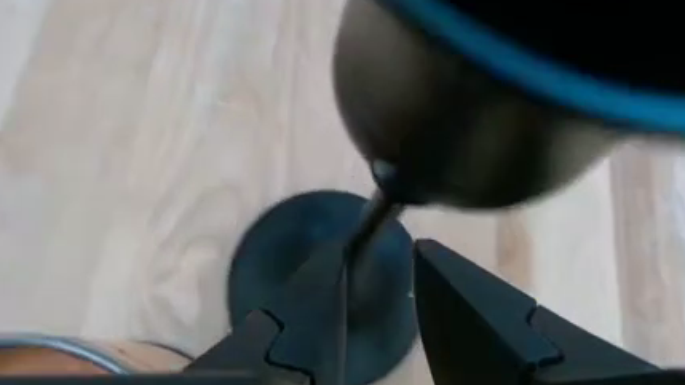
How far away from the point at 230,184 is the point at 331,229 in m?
0.042

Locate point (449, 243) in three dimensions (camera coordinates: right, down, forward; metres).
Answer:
(0.041, 0.019, 0.199)

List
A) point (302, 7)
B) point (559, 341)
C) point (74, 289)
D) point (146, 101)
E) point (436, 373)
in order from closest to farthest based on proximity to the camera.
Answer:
point (559, 341), point (436, 373), point (74, 289), point (146, 101), point (302, 7)

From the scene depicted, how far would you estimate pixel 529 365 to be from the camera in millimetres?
60

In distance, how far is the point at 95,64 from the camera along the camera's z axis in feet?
0.652

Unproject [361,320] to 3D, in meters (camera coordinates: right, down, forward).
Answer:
(0.006, 0.043, 0.178)

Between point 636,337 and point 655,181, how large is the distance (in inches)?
2.67

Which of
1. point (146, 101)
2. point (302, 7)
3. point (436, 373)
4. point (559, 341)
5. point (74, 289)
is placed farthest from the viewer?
point (302, 7)

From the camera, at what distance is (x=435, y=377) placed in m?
0.094

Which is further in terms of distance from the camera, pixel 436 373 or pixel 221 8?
pixel 221 8

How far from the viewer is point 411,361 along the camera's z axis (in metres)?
0.183

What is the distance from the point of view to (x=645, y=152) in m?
0.227

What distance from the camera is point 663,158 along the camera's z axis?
22.8 cm

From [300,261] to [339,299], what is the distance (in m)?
0.100

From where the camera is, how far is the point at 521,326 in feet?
0.227

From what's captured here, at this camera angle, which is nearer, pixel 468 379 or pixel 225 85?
pixel 468 379

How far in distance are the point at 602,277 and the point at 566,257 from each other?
1.6cm

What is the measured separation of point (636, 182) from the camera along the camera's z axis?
221 millimetres

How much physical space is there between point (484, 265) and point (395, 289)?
39 mm

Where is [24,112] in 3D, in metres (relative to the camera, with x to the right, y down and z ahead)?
(-0.119, -0.030, 0.188)

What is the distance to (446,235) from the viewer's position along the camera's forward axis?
0.656 feet

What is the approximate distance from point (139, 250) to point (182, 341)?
1.37 inches
